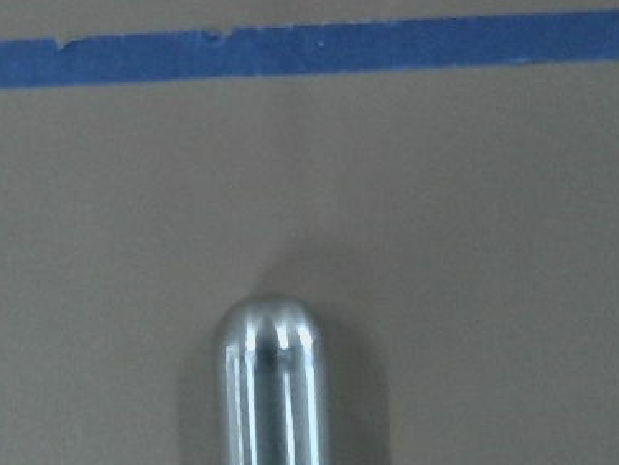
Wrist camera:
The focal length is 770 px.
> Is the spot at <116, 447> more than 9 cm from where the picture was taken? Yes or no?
yes
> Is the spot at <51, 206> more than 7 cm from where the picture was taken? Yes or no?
yes
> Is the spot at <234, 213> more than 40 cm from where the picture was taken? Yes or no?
no
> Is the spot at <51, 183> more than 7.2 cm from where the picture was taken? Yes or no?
yes
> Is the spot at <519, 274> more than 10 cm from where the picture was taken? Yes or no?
yes
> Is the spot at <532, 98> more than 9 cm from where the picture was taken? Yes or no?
yes
